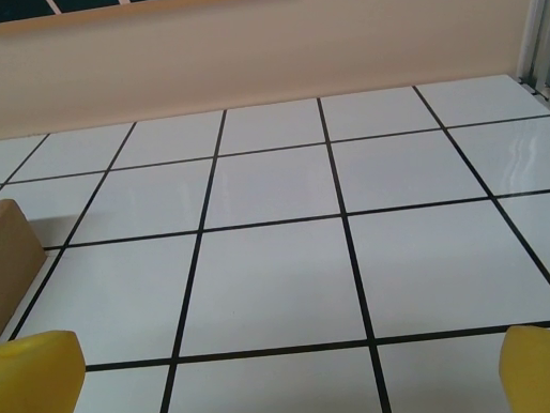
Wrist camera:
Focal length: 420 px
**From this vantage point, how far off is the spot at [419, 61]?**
about 45.8 cm

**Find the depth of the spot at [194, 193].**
about 33.5 cm

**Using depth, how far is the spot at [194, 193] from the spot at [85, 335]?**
about 13.5 cm

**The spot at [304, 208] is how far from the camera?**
about 30.1 cm

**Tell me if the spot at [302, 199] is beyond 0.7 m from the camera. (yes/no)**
no

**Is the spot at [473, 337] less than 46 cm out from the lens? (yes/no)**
yes

